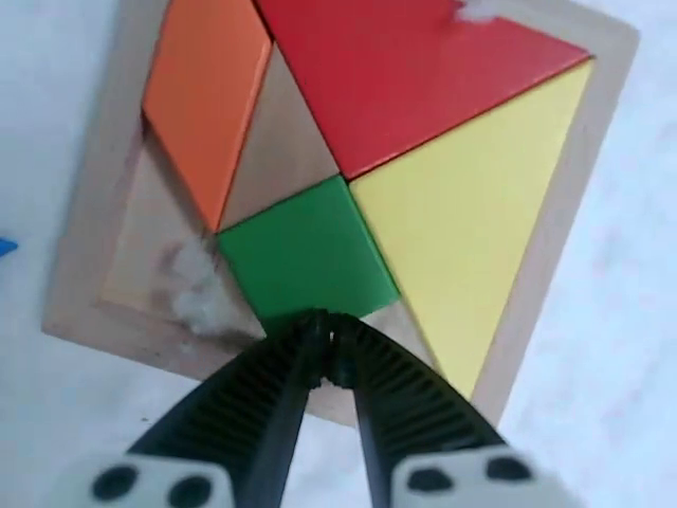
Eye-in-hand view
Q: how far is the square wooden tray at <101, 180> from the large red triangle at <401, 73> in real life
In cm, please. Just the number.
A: 7.5
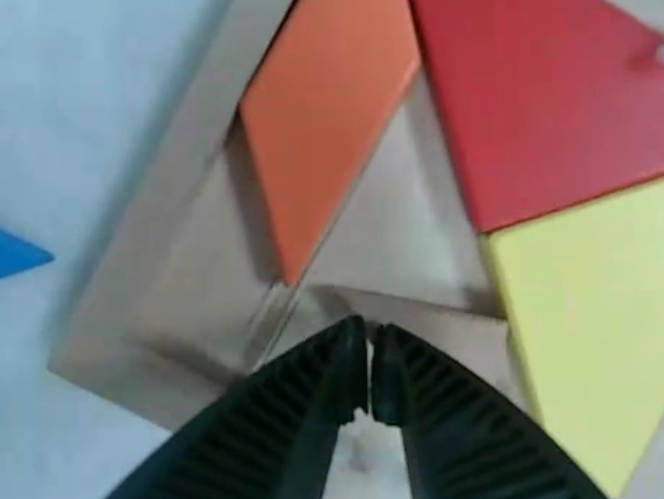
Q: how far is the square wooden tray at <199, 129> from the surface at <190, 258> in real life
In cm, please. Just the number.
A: 2.5
